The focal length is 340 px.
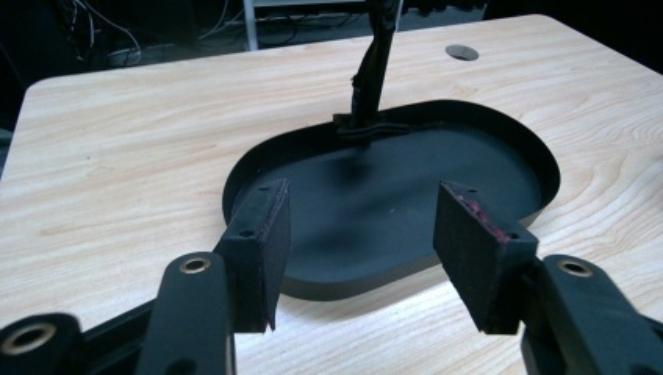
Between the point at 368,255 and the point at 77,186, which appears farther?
the point at 77,186

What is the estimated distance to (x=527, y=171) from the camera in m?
0.334

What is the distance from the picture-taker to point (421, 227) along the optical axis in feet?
0.920

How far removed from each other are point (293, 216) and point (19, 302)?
19.2cm

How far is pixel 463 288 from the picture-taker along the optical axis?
0.282 feet

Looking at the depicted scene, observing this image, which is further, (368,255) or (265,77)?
(265,77)

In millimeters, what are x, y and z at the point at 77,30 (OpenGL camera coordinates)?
(-1026, 636, -1358)

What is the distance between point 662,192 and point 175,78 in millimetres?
532

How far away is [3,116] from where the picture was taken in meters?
1.048

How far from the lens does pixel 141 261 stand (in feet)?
0.814

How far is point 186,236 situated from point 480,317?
0.238 metres

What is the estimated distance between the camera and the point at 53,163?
30.4cm

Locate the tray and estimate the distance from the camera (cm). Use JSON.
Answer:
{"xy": [352, 285], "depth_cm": 22.3}

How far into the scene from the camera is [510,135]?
34.9cm

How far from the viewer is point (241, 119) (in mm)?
363

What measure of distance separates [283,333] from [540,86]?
1.457 ft

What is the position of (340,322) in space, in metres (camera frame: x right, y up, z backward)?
(0.006, -0.091, -0.229)
